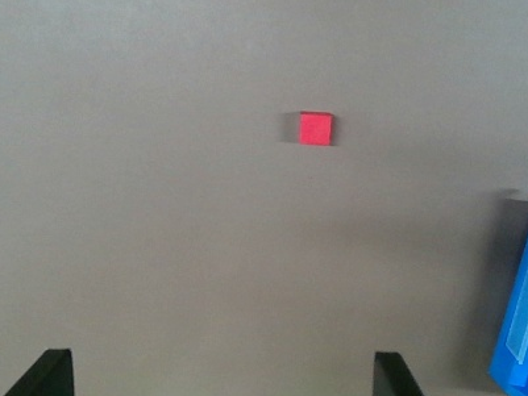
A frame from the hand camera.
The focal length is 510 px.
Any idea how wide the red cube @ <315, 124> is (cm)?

Approx. 4 centimetres

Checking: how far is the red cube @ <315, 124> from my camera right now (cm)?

Approx. 60 centimetres

